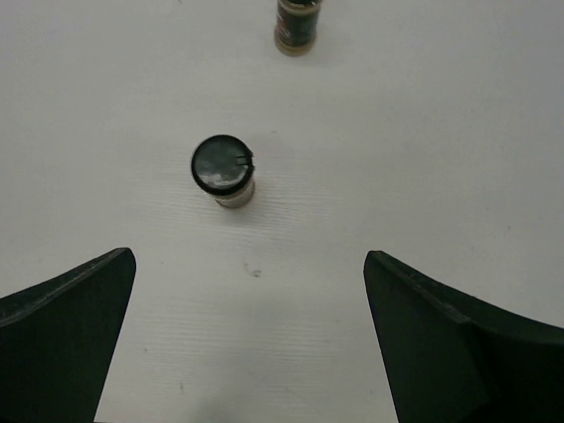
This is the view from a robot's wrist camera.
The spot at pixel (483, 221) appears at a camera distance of 35.9 cm.
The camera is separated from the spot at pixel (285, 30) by 33.4 cm.
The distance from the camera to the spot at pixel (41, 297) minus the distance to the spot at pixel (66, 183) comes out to -25.8 cm.
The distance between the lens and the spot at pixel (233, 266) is 34.7 cm.
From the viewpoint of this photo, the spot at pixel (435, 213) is 35.8 cm away.
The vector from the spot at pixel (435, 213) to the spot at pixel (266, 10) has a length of 24.9 cm.
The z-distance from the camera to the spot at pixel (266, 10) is 37.2 cm.
